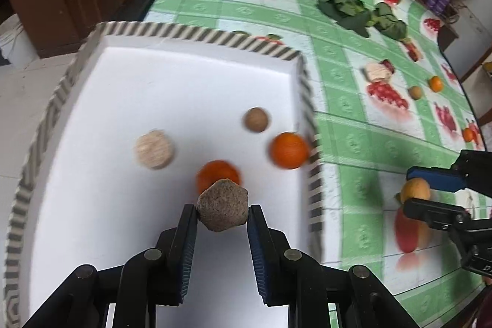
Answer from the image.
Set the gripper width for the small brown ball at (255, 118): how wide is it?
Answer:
About 0.9 in
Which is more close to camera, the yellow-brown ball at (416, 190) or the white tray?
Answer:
The yellow-brown ball
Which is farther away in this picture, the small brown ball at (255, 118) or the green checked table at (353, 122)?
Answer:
The green checked table
